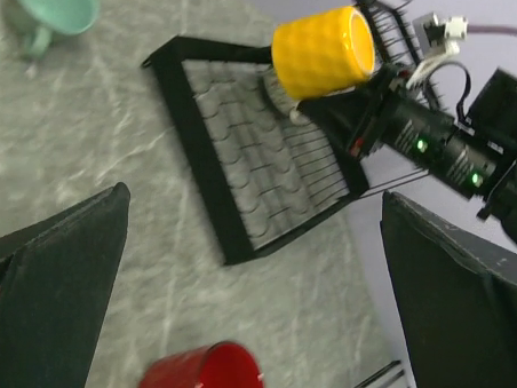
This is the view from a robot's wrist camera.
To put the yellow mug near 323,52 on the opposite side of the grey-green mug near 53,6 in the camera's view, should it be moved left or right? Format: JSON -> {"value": "left"}
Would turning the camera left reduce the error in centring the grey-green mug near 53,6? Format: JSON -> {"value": "yes"}
